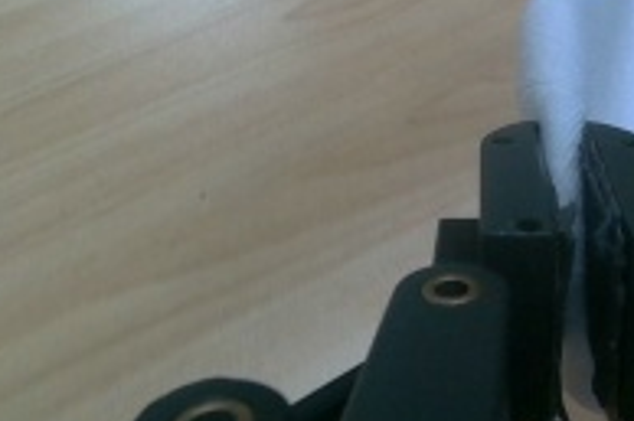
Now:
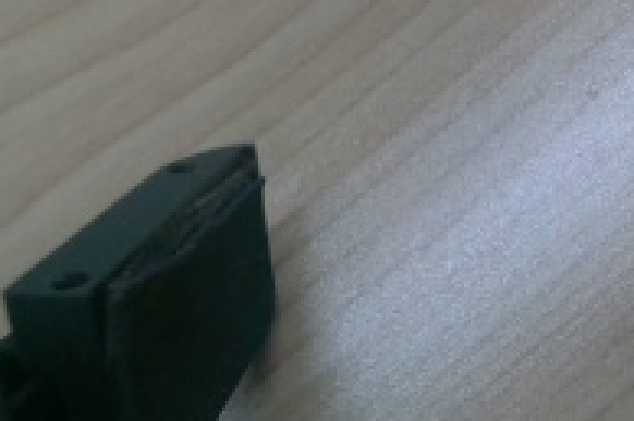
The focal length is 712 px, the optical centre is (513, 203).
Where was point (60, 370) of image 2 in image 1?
on the gripper
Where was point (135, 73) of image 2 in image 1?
out of view
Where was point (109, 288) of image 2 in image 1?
on the gripper
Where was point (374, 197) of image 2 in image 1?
out of view
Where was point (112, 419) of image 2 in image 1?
on the gripper
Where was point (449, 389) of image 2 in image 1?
out of view
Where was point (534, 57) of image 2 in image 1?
out of view
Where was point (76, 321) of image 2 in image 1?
on the gripper
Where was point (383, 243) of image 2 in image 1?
out of view
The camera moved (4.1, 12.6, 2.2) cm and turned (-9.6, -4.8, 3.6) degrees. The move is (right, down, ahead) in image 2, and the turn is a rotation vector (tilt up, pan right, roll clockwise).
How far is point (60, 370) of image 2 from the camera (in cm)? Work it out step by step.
Same point in image 1: it moves with the camera, so can't triangulate
Estimated depth ≈ 6.2 cm
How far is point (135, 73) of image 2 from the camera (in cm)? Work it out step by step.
Same point in image 1: out of view, so can't triangulate
Estimated depth ≈ 11.6 cm
